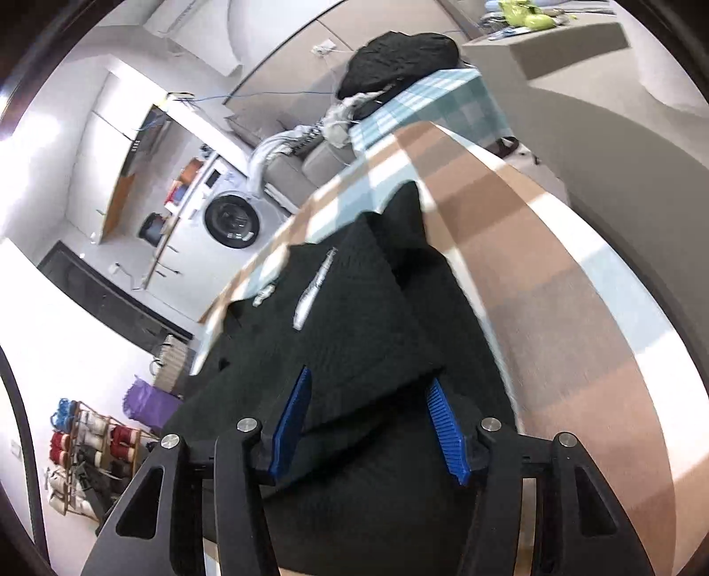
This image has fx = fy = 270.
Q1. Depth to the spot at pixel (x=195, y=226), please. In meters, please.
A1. 2.02 metres.

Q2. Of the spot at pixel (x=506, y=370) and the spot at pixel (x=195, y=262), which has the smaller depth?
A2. The spot at pixel (x=506, y=370).

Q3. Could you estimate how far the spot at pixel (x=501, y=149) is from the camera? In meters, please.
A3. 0.85 metres.

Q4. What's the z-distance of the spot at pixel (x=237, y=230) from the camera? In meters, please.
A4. 2.09 metres.

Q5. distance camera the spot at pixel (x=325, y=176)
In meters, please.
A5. 1.63 metres.

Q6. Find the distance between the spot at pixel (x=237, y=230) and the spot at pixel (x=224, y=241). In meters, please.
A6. 0.15 metres.

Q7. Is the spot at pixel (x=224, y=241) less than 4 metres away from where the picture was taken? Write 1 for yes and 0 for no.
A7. 1

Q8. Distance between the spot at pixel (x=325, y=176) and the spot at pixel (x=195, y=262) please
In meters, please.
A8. 1.65 metres.

